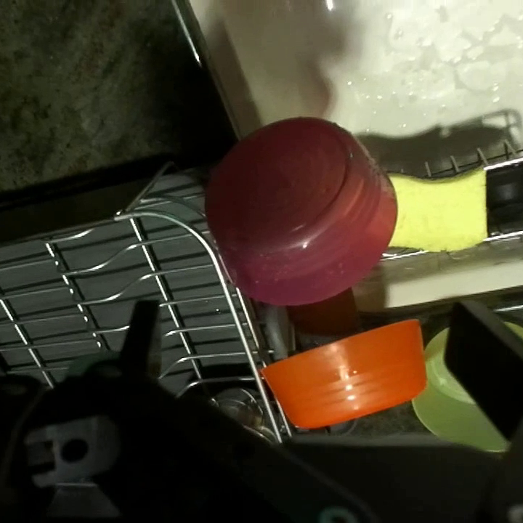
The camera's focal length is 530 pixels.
Input: Can you confirm whether the orange bowl at x=357, y=376 is wider than 10 cm? (Y/N)
Output: N
Input: With the wrist camera held in place, toward which side should the orange bowl at x=357, y=376 be moved to centre it horizontally in the image?
Output: left
